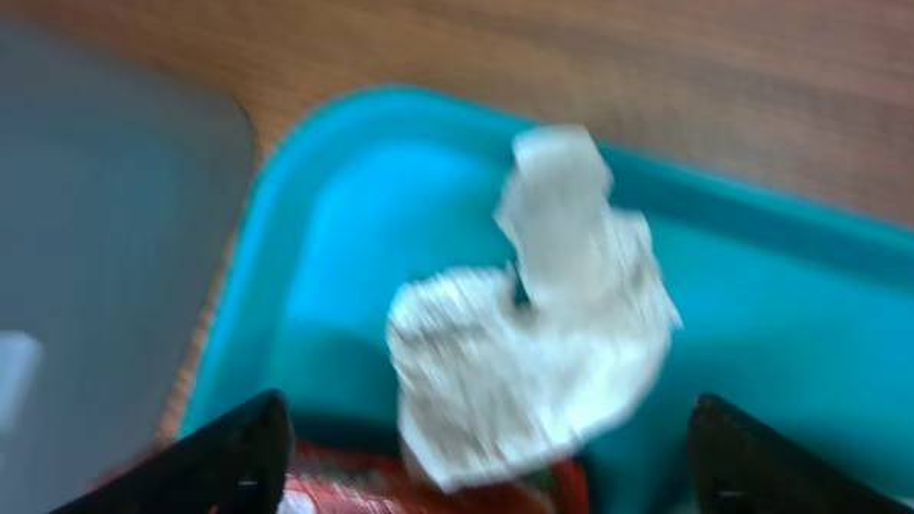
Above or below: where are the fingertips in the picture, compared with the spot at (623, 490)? above
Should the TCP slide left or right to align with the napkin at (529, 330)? right
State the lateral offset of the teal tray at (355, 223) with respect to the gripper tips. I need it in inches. 1.8 inches left
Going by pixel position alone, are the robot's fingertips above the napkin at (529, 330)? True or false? false
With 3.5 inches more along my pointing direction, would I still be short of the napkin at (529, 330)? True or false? false
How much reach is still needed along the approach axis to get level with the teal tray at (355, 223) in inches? 3.4 inches
